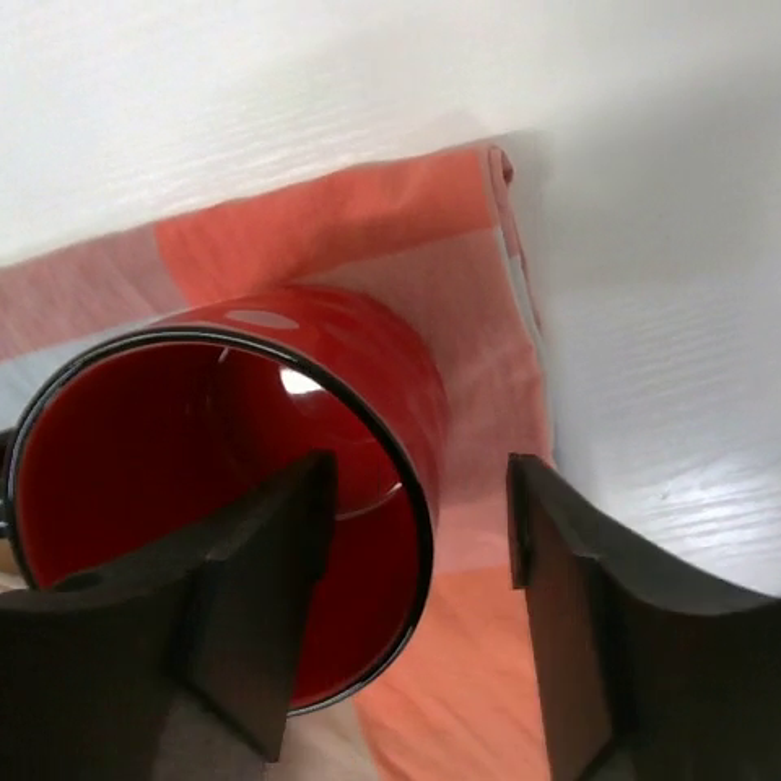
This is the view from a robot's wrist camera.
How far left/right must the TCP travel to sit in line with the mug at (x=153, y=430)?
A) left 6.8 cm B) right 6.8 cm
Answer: A
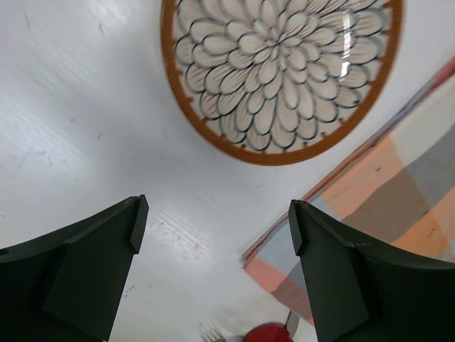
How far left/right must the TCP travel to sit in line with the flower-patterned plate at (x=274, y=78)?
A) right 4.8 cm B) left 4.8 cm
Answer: A
